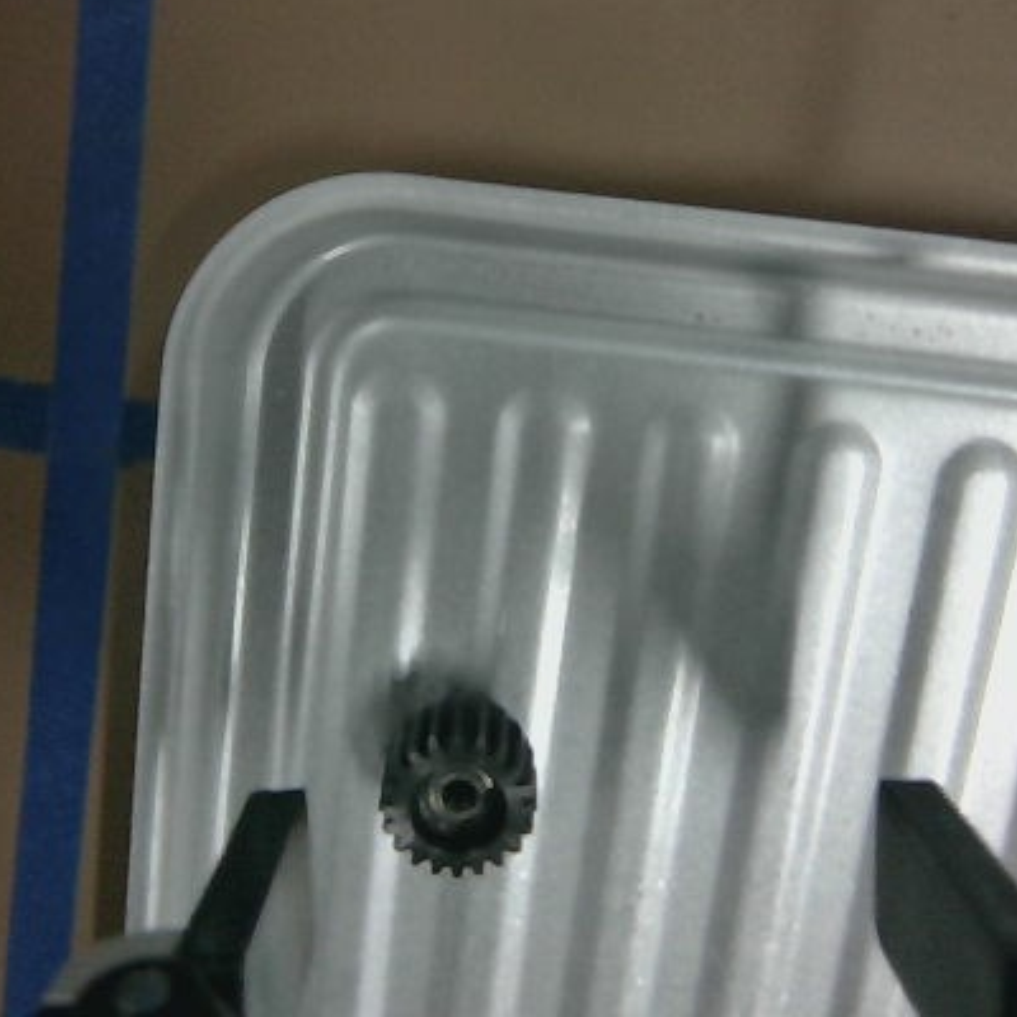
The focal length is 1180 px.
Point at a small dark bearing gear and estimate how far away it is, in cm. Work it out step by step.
Position in the image: (458, 769)
Edges: (457, 692), (457, 873)
Span in pixels = 873 - 692 = 181 px
Actual span ≈ 2.4 cm
Distance = focal length · actual span / span in pixels = 1180 · 2.4 / 181 = 15.6 cm
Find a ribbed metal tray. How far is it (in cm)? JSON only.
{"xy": [791, 509], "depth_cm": 16.4}
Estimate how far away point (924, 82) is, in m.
0.155
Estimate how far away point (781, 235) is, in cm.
15.5
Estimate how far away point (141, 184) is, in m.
0.162
